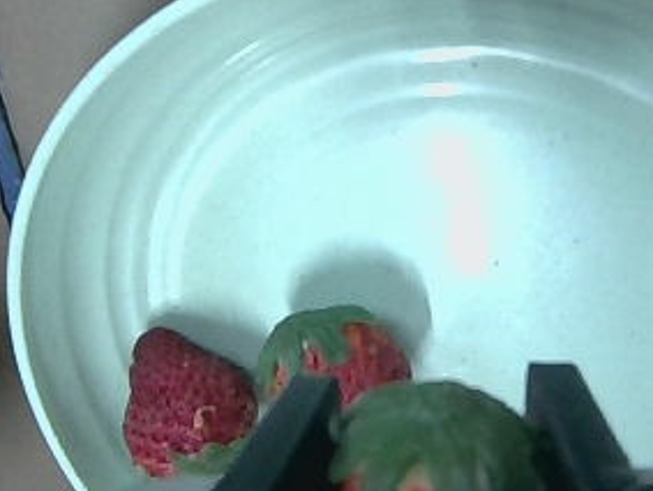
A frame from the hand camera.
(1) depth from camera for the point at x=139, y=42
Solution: Estimated at 19.5 cm.
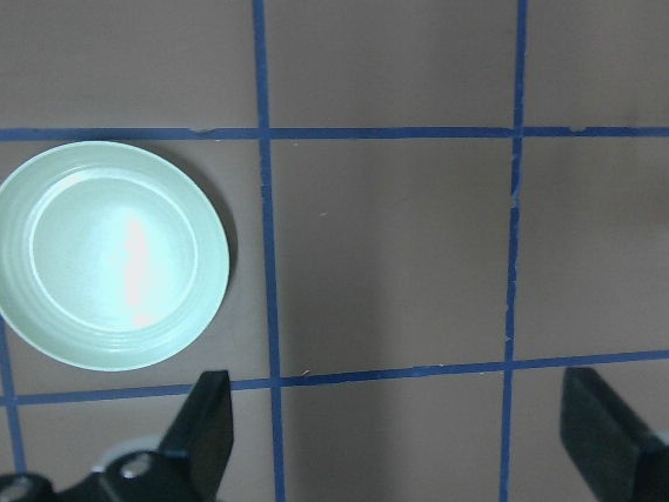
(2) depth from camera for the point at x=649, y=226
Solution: Estimated at 55.6 cm.
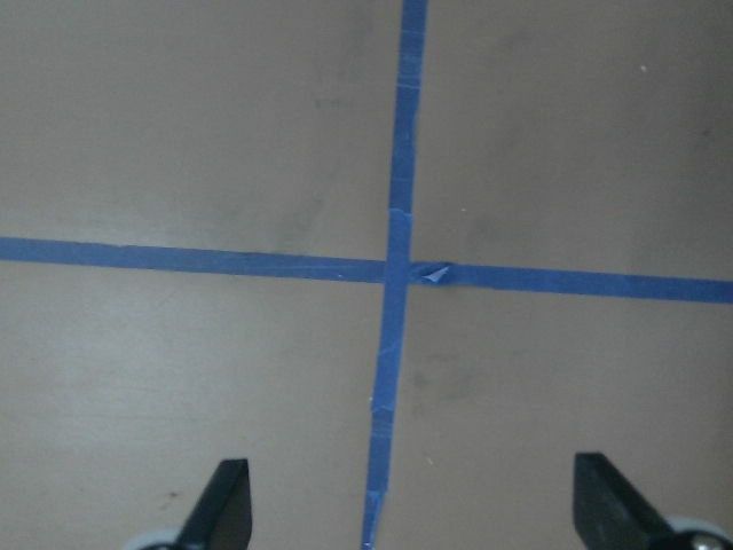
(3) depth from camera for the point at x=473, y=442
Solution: Estimated at 23.9 cm.
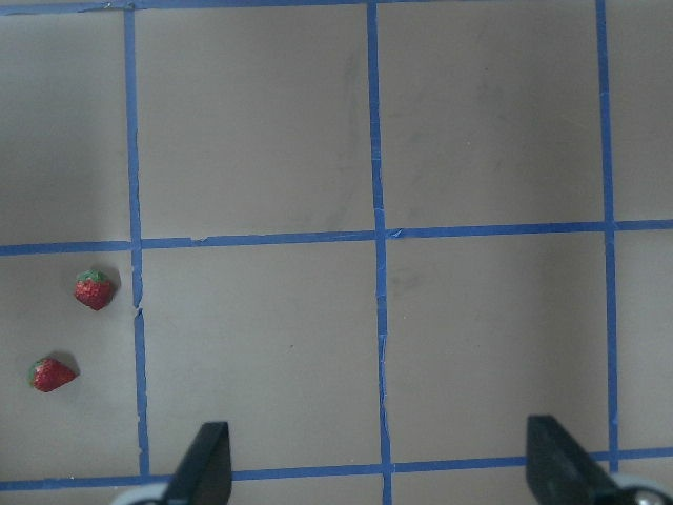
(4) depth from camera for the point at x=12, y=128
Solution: Estimated at 47.7 cm.
